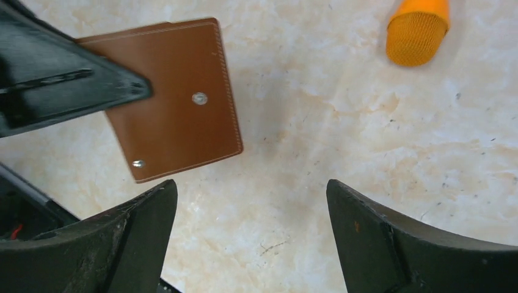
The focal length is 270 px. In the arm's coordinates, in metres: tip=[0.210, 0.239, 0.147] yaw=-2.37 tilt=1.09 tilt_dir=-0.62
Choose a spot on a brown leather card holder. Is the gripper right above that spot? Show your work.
Brown leather card holder: pixel (177, 128)
Going straight down, the gripper lands at: (296, 192)
Gap right in the image ≈ -0.064 m
Gap up in the image ≈ 0.043 m
Image right, in the arm's axes = (cos(yaw), sin(yaw)) = (cos(-2.37), sin(-2.37)) = (-0.717, -0.697)
Image up, in the arm's axes = (-sin(yaw), cos(yaw)) = (0.697, -0.717)
Move = gap right × image right + gap up × image up = -0.064 × (-0.717, -0.697) + 0.043 × (0.697, -0.717) = (0.076, 0.014) m
Goal = tip + move = (0.210, 0.239) + (0.076, 0.014) = (0.286, 0.253) m
Length of the move = √(0.076² + 0.014²) = 0.077 m
Lined up (within 0.02 m)? 0.077 ≥ 0.02, so no
